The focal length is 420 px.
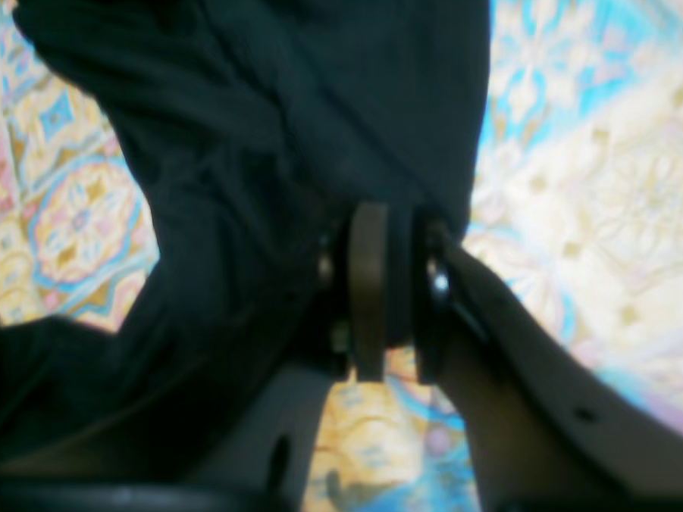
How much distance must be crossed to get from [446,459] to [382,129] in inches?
5.33

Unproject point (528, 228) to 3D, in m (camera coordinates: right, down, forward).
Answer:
(0.079, -0.012, 0.166)

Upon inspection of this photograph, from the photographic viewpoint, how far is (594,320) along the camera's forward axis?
0.150 m

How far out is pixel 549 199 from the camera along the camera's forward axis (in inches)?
6.52

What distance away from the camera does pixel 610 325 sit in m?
0.147

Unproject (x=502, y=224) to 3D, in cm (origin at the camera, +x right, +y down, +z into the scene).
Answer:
(6.9, -1.4, 17.1)

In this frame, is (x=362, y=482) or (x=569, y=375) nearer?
(x=569, y=375)

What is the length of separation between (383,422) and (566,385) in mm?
129

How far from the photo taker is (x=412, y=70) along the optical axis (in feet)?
0.550

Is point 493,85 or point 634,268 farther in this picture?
point 493,85

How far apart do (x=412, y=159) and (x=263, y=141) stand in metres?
0.066

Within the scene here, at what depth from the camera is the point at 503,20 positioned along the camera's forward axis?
0.186m

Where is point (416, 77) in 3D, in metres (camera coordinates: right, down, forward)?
(0.031, -0.073, 0.167)

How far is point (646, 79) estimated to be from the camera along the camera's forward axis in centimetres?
15.7

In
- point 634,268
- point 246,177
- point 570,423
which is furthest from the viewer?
point 246,177

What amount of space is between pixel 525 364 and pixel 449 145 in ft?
0.377

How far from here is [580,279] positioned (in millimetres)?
155

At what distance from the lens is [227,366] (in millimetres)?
69

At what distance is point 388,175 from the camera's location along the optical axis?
162mm

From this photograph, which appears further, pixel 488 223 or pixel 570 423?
pixel 488 223

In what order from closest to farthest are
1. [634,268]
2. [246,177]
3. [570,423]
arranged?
[570,423] → [634,268] → [246,177]

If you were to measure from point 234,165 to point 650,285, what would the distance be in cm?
17.4
